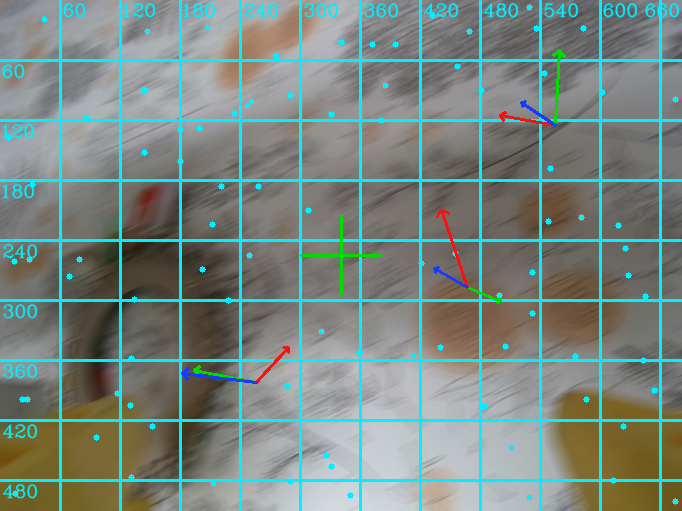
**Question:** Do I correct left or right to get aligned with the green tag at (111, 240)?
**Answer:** left

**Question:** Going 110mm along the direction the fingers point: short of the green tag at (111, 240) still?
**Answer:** yep

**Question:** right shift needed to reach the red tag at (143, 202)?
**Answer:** nope

